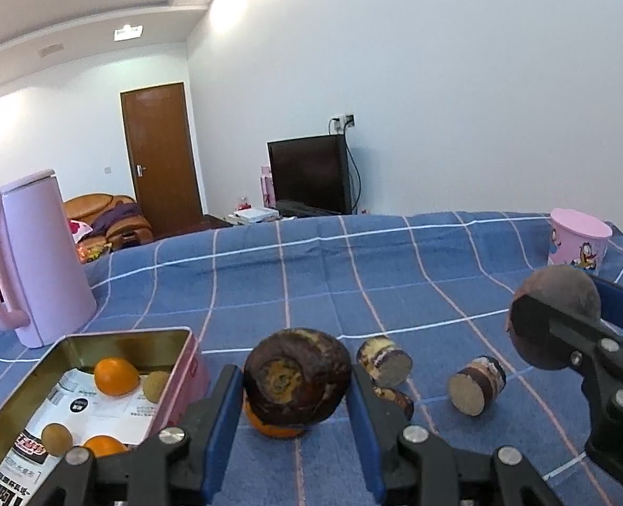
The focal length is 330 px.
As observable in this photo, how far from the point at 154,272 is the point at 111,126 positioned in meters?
4.05

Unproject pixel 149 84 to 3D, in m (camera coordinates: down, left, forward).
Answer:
(-2.292, 2.064, 3.464)

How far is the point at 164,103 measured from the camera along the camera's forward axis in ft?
11.97

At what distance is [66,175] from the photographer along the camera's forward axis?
120.67 inches

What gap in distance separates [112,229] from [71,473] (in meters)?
3.32

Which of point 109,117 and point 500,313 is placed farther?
point 109,117

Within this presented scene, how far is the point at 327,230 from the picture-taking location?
0.43 meters

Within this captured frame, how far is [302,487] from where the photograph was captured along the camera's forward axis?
144 millimetres

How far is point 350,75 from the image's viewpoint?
155.5 centimetres

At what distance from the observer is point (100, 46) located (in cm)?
279.0

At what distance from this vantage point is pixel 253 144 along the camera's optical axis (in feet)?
8.82

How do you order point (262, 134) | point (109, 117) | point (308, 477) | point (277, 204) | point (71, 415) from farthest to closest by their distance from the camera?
point (109, 117), point (262, 134), point (277, 204), point (71, 415), point (308, 477)

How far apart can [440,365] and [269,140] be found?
2.45 meters

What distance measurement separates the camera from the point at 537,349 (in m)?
0.10

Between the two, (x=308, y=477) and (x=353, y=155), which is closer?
(x=308, y=477)

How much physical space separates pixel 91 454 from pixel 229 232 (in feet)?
1.30

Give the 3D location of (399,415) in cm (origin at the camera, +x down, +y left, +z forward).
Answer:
(4.7, -2.7, 8.4)

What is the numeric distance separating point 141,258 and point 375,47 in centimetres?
149.2

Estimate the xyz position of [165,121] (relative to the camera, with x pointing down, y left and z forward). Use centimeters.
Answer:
(-179.4, 188.1, 371.6)

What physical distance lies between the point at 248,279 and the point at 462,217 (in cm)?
31.9

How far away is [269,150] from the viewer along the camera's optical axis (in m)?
2.10

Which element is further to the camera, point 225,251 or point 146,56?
point 146,56

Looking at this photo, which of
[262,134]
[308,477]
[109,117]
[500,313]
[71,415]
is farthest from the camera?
[109,117]
